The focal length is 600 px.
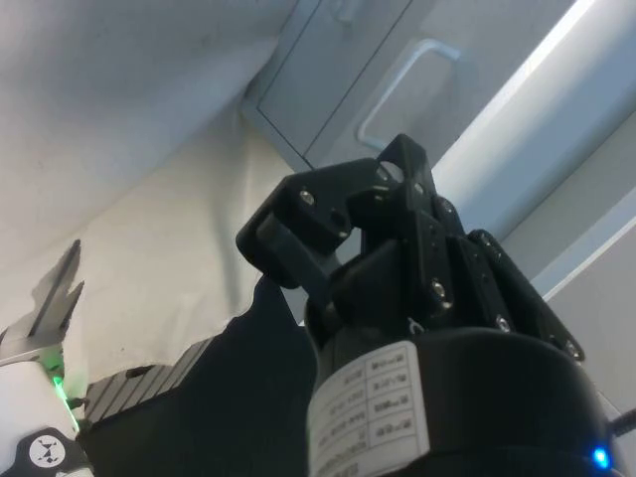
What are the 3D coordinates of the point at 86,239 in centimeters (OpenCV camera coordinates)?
(-23.9, -1.0, 62.3)

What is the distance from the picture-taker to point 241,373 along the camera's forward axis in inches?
49.02

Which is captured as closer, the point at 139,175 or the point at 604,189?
the point at 604,189

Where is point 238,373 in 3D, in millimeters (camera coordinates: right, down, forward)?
(-167, 255, 1243)

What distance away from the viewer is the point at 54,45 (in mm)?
432

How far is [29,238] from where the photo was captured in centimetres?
56.1

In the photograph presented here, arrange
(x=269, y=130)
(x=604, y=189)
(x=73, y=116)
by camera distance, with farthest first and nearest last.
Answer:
(x=269, y=130), (x=73, y=116), (x=604, y=189)

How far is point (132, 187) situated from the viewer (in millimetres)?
585

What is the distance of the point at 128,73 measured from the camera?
1.631ft

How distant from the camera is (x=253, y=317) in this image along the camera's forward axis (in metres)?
1.207

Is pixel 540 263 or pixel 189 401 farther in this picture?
pixel 189 401

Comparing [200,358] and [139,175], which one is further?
[200,358]

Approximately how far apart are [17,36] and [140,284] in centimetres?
42.2

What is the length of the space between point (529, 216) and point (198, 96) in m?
0.312

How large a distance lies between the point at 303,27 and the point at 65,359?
1.502 feet

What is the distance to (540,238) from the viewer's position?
48.6 centimetres

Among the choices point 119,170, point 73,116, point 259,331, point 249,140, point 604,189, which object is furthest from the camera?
point 259,331

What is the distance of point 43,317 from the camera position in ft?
2.293

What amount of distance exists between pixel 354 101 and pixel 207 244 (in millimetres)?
349

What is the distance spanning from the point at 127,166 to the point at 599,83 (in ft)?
1.321

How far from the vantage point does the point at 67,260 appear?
636 mm

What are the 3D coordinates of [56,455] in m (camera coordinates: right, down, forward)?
(-0.283, 0.221, 0.653)

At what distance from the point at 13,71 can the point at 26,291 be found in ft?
0.881
